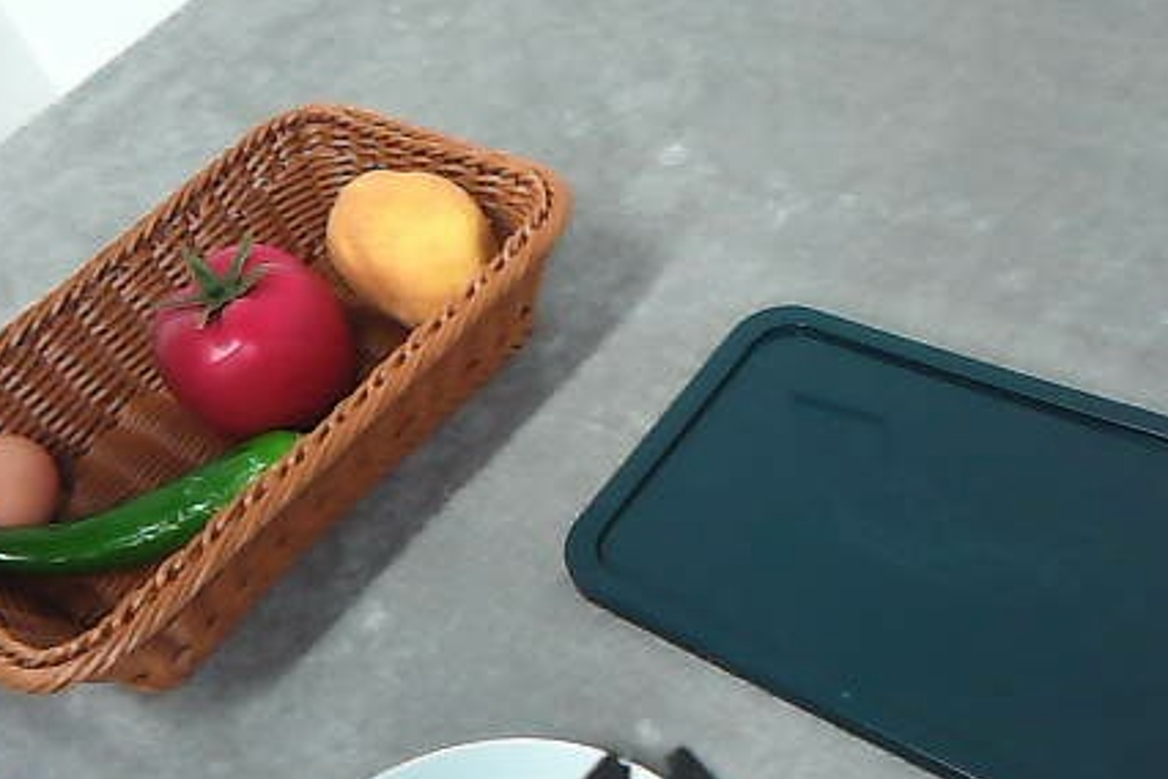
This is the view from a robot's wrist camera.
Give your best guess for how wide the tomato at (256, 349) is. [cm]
7.7 centimetres.
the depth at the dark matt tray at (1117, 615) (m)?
0.405 metres.
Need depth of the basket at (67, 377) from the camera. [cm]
55.0 centimetres.
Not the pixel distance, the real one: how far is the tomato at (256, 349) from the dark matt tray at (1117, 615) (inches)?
13.0 inches.
